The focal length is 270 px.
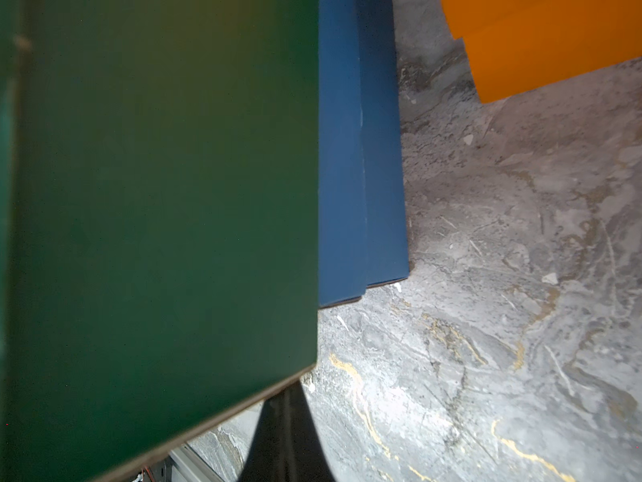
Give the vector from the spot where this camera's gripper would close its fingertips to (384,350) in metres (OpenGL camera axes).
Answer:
(0.058, -0.028, -0.117)

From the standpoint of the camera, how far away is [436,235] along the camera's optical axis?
0.638 ft

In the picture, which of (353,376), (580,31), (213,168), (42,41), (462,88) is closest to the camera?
(42,41)

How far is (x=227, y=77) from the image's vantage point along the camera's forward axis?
0.065 m

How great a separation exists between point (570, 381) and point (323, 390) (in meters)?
0.161

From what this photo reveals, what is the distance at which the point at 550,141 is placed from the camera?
0.164 metres

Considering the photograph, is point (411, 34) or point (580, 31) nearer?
point (580, 31)

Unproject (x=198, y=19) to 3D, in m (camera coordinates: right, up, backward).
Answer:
(-0.029, 0.048, -0.058)

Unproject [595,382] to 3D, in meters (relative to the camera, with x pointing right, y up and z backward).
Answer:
(0.135, -0.065, -0.154)

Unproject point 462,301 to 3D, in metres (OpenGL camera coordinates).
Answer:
(0.088, -0.036, -0.185)

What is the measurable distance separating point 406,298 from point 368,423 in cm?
9.7

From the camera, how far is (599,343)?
15.3cm

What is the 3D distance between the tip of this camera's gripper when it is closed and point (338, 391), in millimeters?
155

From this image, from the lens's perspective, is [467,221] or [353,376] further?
[353,376]

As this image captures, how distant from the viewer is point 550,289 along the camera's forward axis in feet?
0.535

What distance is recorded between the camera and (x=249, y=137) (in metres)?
0.071

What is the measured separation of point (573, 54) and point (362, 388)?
22.2 centimetres

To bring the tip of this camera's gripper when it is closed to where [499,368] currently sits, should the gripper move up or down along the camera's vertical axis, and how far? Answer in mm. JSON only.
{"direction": "down", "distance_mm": 20}

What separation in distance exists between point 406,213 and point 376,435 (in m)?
0.157

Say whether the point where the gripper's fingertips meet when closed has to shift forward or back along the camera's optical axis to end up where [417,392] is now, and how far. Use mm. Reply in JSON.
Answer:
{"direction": "forward", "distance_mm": 104}

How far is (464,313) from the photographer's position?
18.4 cm

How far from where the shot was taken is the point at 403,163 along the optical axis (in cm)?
20.7

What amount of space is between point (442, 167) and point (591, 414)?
14.3cm

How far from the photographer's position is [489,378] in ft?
0.580

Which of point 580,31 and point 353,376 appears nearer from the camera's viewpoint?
point 580,31

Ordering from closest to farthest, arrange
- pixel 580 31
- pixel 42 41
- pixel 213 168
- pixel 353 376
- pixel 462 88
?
pixel 42 41 < pixel 213 168 < pixel 580 31 < pixel 462 88 < pixel 353 376

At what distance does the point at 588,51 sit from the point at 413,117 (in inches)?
3.38
